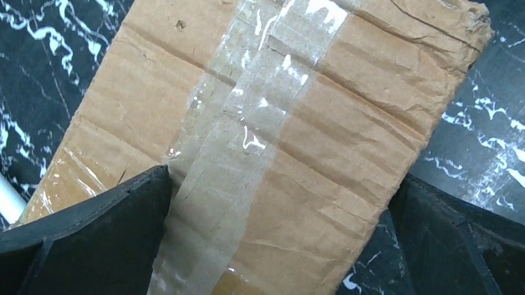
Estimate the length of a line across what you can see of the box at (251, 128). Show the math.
True size ≈ 12.5 cm
Edge pixels: (112, 44), (384, 208)
Apparent size = √((384 − 112)² + (208 − 44)²) = 318 px
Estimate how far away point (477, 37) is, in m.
0.111
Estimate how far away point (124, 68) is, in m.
0.148
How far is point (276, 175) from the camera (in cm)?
12.7
